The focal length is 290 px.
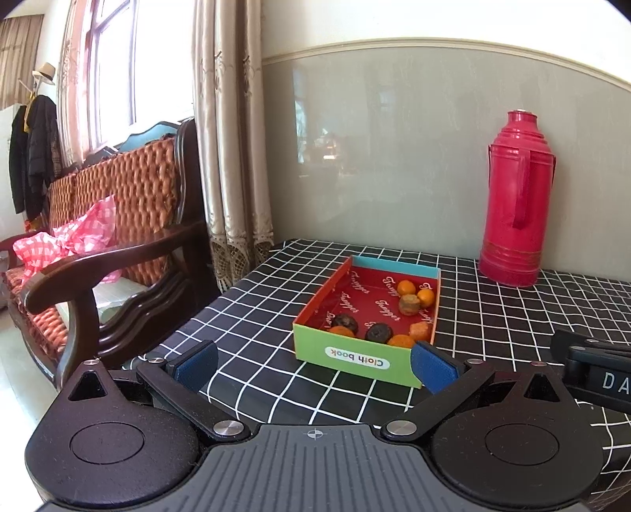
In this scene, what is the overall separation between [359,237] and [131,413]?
0.75 meters

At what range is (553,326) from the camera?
37.0cm

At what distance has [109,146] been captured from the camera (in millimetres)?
1026

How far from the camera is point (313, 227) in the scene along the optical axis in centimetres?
82.0

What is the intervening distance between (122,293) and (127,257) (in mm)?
217

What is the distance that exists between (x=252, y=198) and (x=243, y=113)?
231 millimetres

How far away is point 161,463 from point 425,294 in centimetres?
45.7

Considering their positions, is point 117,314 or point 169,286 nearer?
point 117,314

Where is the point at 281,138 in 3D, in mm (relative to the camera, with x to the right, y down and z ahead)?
(-91, -371, 760)

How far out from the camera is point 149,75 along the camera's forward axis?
37.65 inches

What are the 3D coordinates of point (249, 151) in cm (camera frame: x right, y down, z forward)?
(-16.5, -30.9, 69.8)

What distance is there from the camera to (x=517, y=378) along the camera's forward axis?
7.7 cm

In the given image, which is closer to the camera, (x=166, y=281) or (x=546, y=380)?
(x=546, y=380)

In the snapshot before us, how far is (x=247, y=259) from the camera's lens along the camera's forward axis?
77.9cm

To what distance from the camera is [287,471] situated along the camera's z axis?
47 millimetres

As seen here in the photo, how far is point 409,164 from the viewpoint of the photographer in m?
0.65

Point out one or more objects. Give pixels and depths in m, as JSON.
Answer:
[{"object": "tall red thermos", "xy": [517, 196], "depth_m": 0.428}, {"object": "shallow cardboard box", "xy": [357, 360], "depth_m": 0.324}, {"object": "wooden sofa", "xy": [118, 220], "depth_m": 0.917}]

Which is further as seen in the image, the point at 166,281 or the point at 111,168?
the point at 111,168
